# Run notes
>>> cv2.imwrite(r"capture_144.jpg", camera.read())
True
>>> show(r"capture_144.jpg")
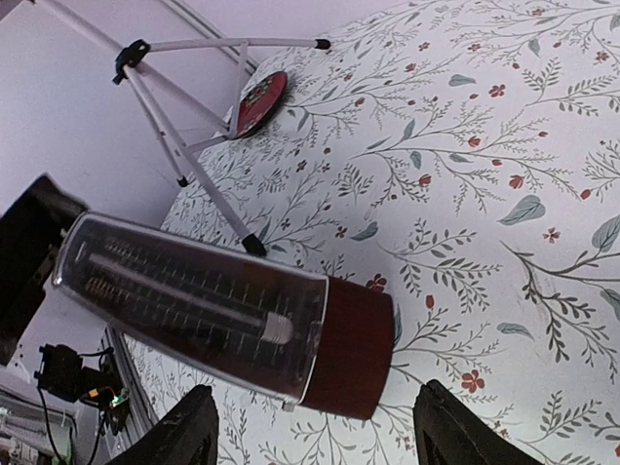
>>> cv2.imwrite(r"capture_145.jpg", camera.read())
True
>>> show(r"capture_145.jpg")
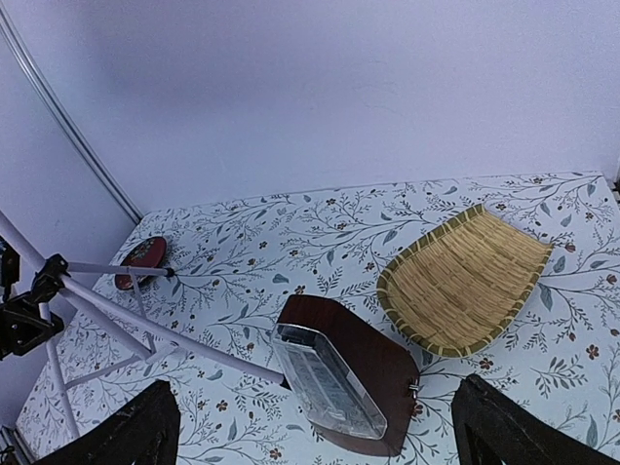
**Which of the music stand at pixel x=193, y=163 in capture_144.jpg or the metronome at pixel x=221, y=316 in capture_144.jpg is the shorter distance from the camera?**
The metronome.

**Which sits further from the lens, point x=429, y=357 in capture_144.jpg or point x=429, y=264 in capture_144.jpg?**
Point x=429, y=264 in capture_144.jpg.

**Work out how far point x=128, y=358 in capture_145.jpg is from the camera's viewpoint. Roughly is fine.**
507 mm.

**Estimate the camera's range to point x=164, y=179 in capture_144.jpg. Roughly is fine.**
718 mm.

